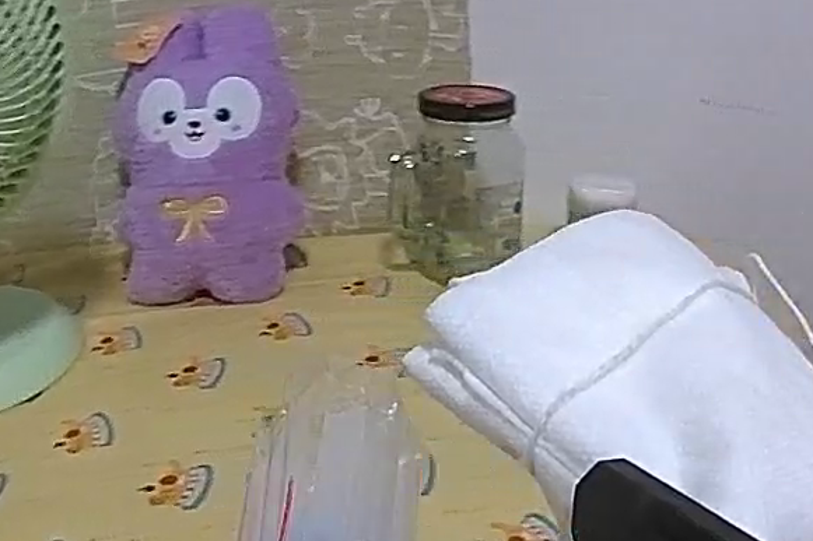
The span of the purple plush rabbit near 206,118 from edge to edge is 12.1 cm.
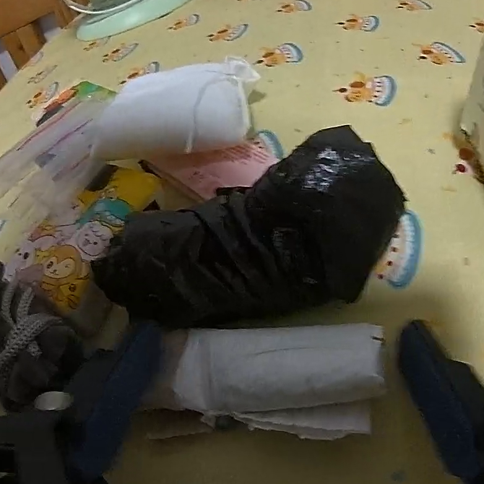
The span of the black plastic bag roll near 297,241 from edge to edge is 4.7 cm.
